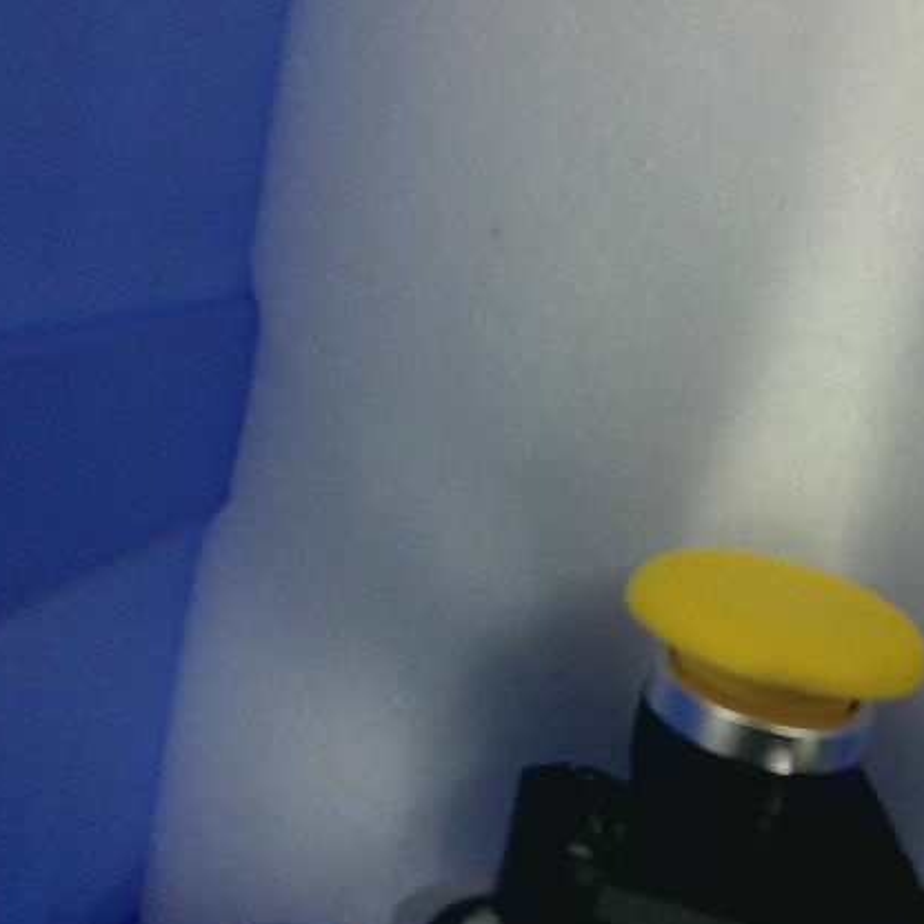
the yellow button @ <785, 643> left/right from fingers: 12 millimetres right
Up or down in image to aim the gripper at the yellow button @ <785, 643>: up
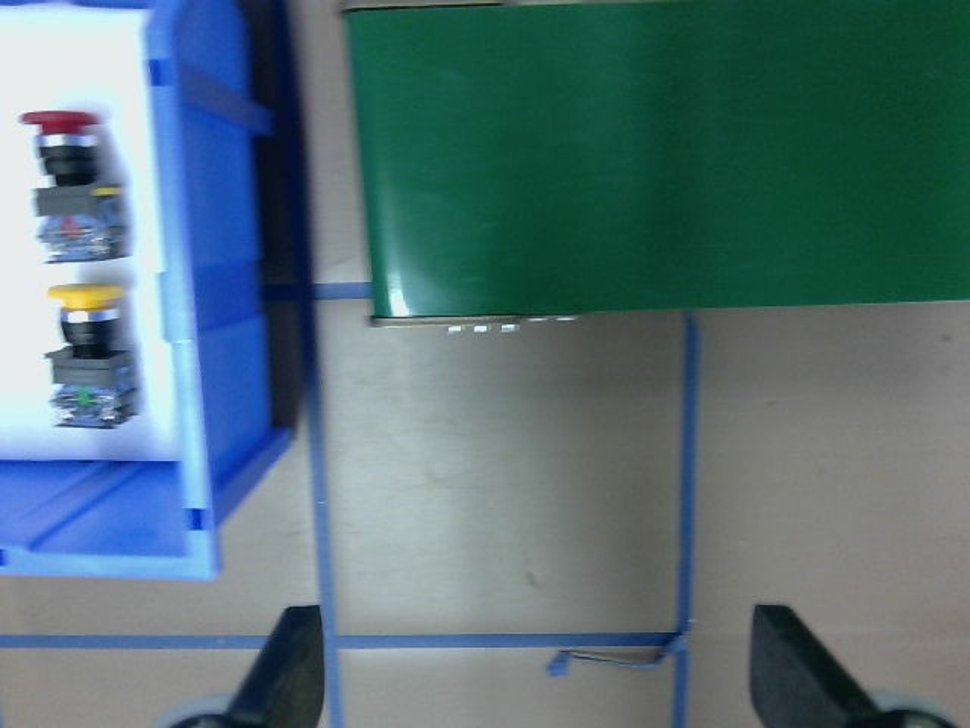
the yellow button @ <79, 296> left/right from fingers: 235 millimetres left
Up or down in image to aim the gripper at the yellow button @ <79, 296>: up
